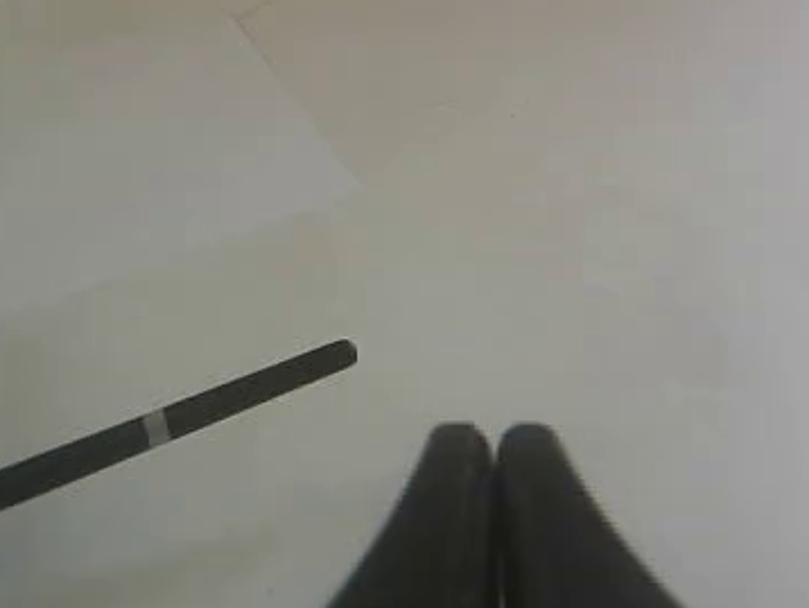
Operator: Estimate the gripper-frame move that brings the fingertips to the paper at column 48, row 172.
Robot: 18.3cm left; 8.0cm down; 36.6cm forward
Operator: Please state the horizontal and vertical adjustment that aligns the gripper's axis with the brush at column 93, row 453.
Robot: 10.2cm left; 9.3cm down
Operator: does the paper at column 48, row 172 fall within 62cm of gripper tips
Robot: Yes
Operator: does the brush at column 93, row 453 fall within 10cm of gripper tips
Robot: No
